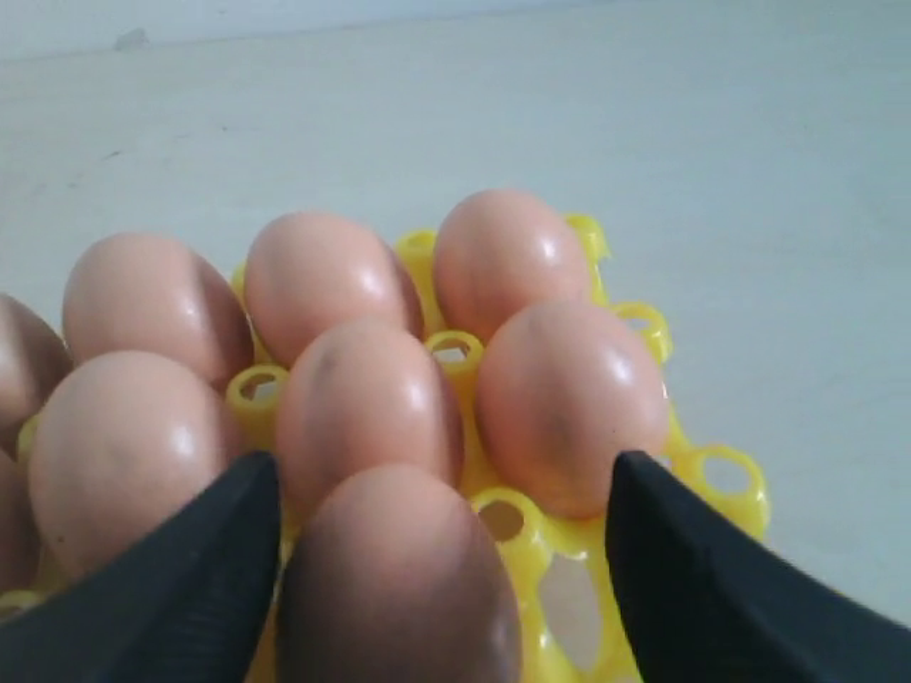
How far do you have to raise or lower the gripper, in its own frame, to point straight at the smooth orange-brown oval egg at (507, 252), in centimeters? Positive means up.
2.5
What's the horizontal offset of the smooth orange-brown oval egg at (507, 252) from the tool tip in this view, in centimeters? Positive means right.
1.5
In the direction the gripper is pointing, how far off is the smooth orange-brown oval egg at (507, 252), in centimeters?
6.6
